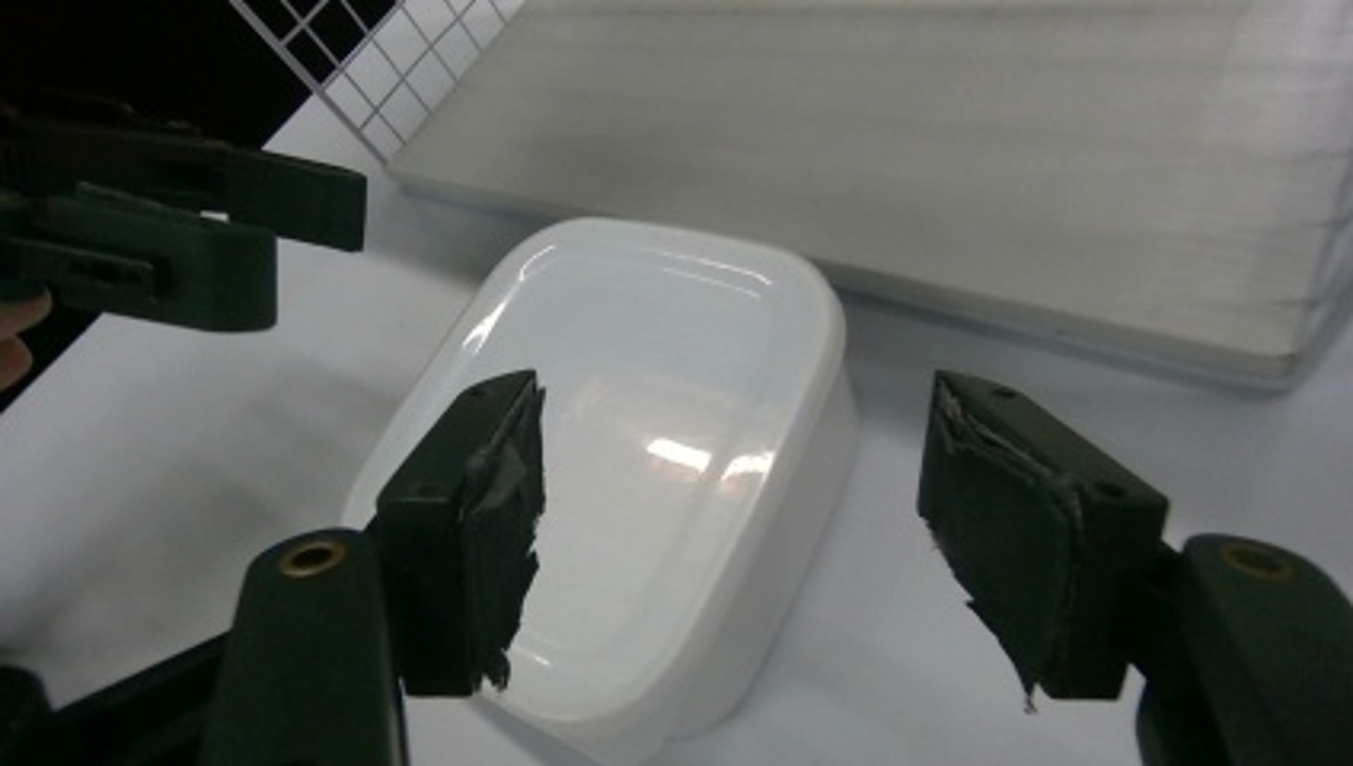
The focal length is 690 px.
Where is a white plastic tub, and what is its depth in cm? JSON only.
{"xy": [674, 327], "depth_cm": 17.2}
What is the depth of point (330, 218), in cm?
20.1
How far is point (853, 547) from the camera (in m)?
0.19
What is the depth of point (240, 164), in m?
0.19
